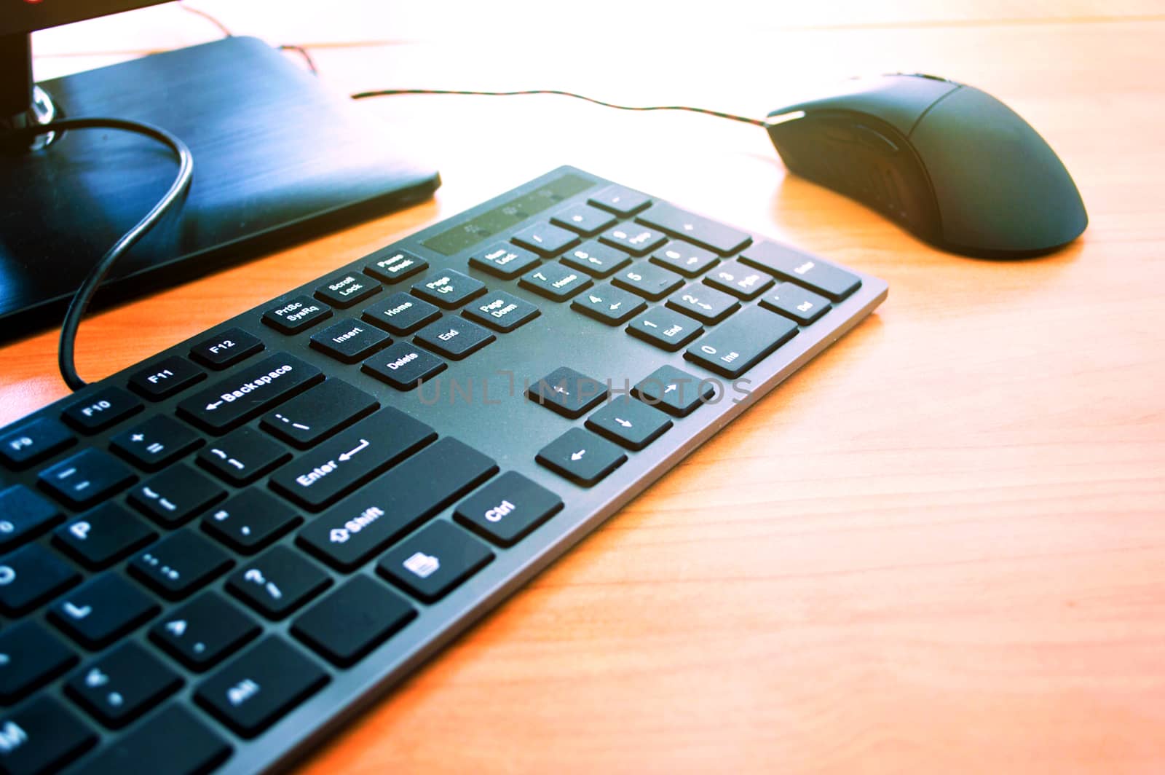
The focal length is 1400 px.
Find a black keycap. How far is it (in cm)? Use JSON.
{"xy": [396, 504], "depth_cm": 31.2}
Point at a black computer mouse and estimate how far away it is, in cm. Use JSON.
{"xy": [937, 163], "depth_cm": 43.0}
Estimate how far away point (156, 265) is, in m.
0.401
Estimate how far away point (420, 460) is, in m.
0.324
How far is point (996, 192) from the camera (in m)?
0.426
